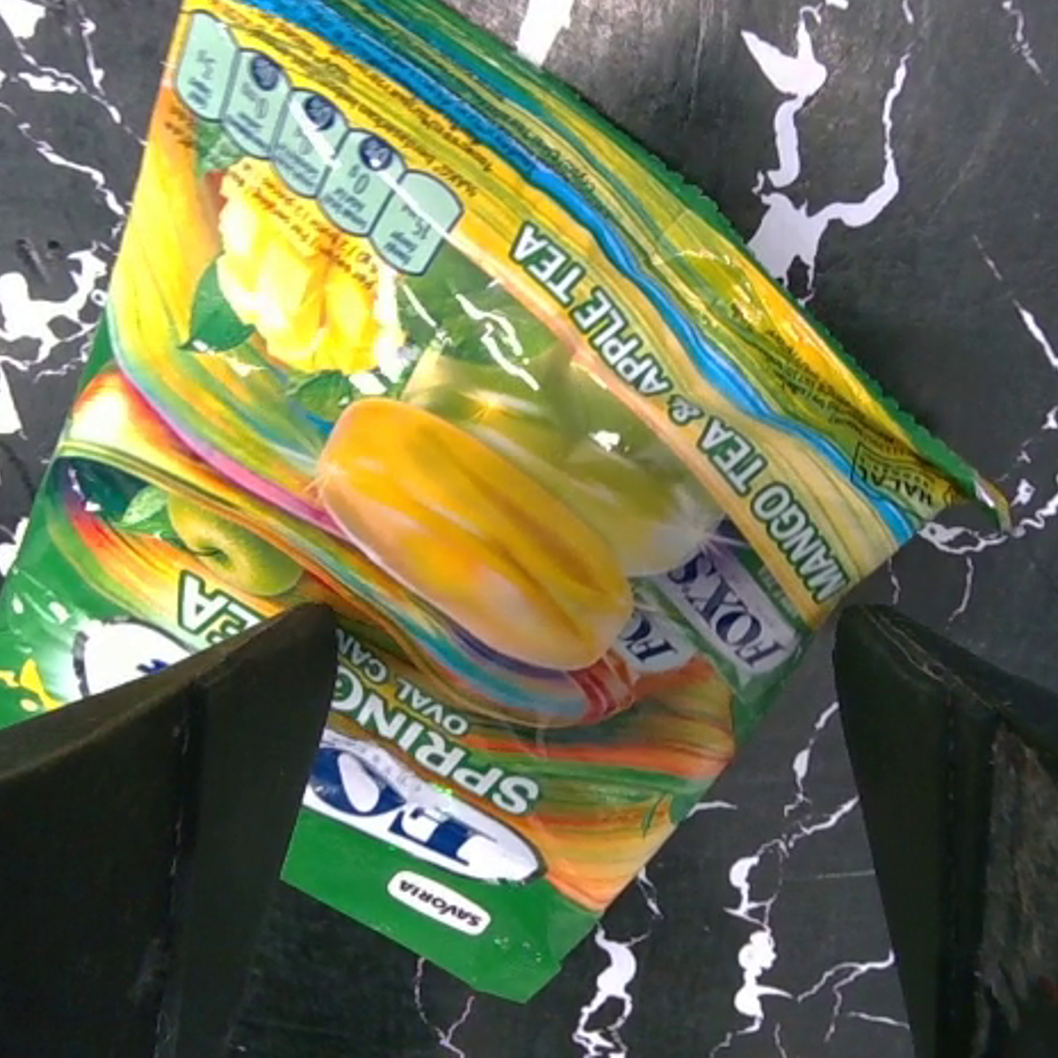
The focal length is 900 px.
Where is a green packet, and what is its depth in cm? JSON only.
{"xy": [438, 372], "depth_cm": 12.1}
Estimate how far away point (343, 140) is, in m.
0.11
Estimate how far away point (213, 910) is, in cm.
10.2
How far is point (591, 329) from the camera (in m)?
0.12
